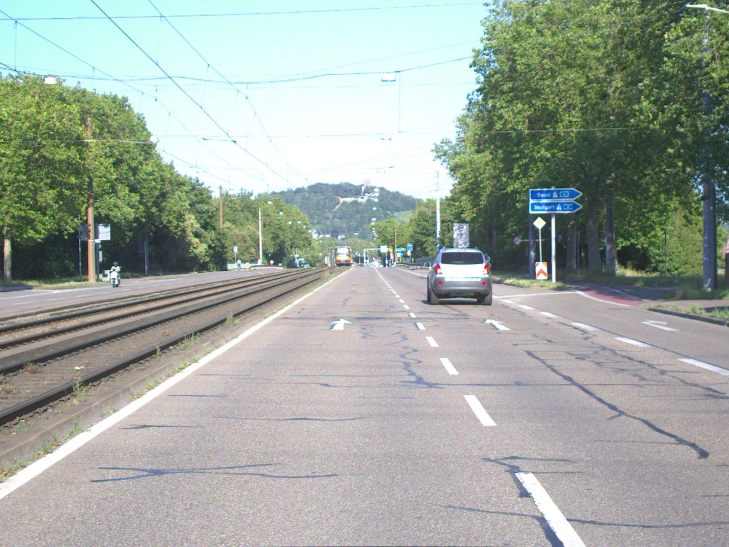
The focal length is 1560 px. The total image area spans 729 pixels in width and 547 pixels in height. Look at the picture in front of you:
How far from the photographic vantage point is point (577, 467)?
1118 centimetres

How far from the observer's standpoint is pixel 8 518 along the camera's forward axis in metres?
8.96

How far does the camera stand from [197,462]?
11.4 m

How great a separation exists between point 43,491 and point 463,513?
9.12 feet

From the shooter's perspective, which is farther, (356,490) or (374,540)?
(356,490)

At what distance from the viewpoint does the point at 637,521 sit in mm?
8921

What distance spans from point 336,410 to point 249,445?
2874mm

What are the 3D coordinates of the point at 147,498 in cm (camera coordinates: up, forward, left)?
(-138, 962, 133)

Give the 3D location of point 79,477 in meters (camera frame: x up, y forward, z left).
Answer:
(-1.37, 10.57, 1.93)

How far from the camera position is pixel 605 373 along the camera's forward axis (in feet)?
65.9

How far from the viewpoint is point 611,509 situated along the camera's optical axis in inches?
368

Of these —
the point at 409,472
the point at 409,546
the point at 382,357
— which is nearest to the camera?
the point at 409,546

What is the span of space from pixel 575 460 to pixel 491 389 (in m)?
6.17

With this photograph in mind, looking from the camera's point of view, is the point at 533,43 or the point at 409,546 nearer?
the point at 409,546

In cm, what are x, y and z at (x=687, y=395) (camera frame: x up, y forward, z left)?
(-130, 1681, -348)

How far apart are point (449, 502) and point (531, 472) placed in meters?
1.42

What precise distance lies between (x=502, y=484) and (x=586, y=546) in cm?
220

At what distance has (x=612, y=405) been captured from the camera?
15751 millimetres

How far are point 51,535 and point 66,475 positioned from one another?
7.44ft

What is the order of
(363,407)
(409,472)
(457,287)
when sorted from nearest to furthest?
(409,472) → (363,407) → (457,287)

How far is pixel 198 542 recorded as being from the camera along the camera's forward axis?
824cm

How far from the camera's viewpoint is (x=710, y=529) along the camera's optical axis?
8673mm

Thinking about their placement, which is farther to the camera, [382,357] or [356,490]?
[382,357]
